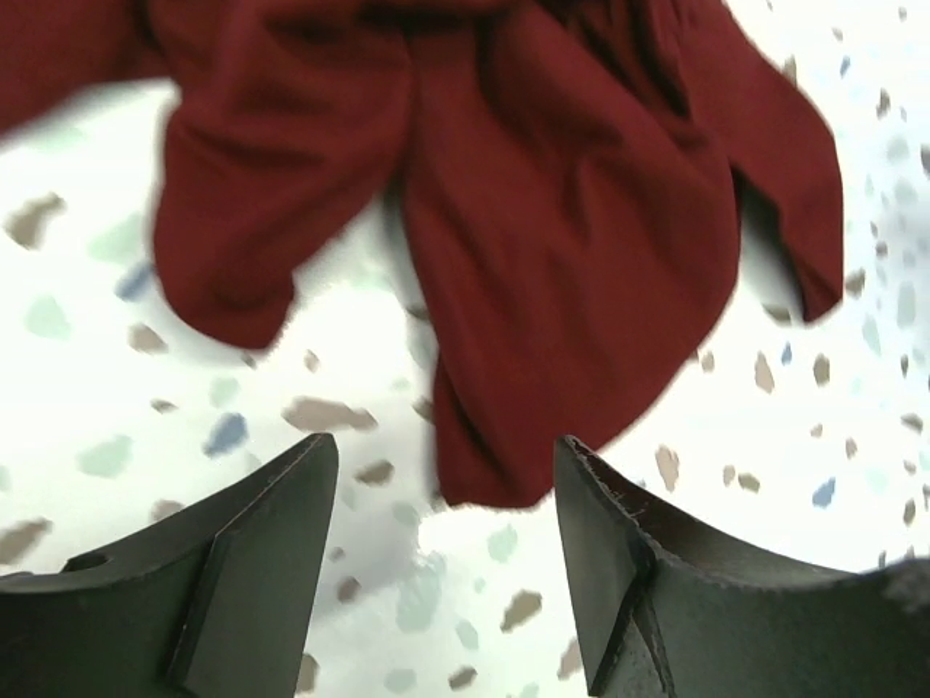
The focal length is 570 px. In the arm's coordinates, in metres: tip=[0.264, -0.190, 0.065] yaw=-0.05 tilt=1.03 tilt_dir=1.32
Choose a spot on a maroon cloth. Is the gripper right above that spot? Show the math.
Maroon cloth: at (563, 141)
Going straight down, the gripper lands at: (396, 446)
Error right in the picture ≈ 0.050 m
Error up in the picture ≈ 0.108 m
Picture right, in the arm's axes = (cos(yaw), sin(yaw)) = (cos(-0.05), sin(-0.05)) = (0.999, -0.050)
Picture up, in the arm's axes = (-sin(yaw), cos(yaw)) = (0.050, 0.999)
Move = error right × picture right + error up × picture up = 0.050 × (0.999, -0.050) + 0.108 × (0.050, 0.999) = (0.055, 0.105) m
Goal = tip + move = (0.264, -0.190) + (0.055, 0.105) = (0.319, -0.085) m
Distance to move = √(0.055² + 0.105²) = 0.119 m
Lined up (within 0.02 m)? 0.119 ≥ 0.02, so no
